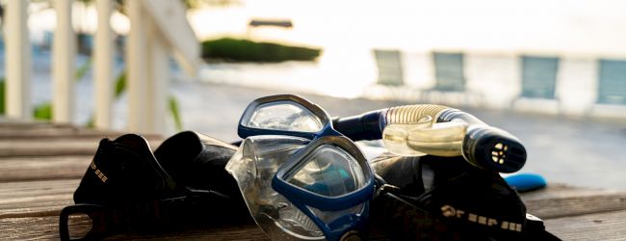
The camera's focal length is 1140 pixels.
How far is the snorkel at x=437, y=135 from me, looking through this camera?
A. 105.4 centimeters B. 193.8 centimeters C. 57.3 centimeters D. 31.1 centimeters

A.

What's the range from the camera to the clear mask lens at x=283, y=118?
A. 84.1 centimeters B. 58.4 centimeters C. 121.0 centimeters D. 174.2 centimeters

C.

What is the length of the clear mask lens at x=283, y=118 at its widest or tallest, whichever is longer?
A. 11.8 centimeters B. 8.4 centimeters C. 5.9 centimeters

B.

How far does the camera sit from the mask lens at x=329, y=173?
A. 105.2 centimeters B. 61.1 centimeters C. 181.2 centimeters

A.

